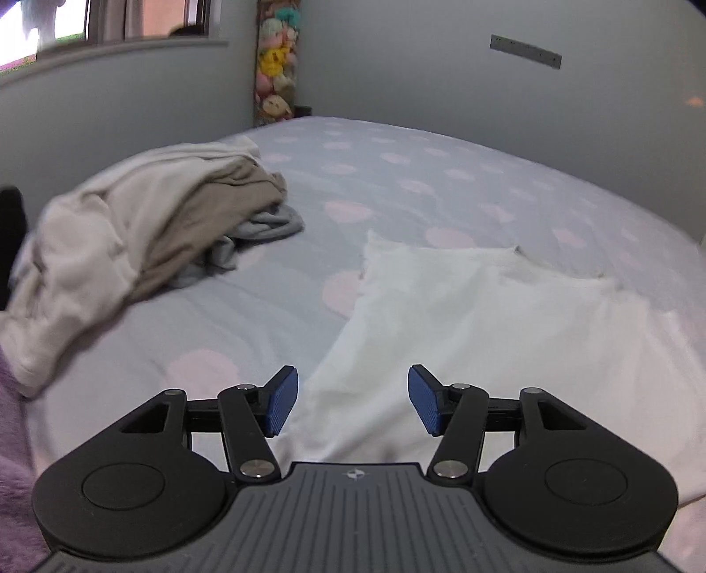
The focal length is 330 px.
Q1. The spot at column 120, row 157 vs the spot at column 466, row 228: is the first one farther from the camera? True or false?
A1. true

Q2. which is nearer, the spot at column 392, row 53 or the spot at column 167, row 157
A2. the spot at column 167, row 157

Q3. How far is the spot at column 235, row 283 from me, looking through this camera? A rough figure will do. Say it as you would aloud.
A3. thirty-two centimetres

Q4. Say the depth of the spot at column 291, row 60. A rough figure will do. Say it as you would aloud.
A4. one hundred eighty-three centimetres

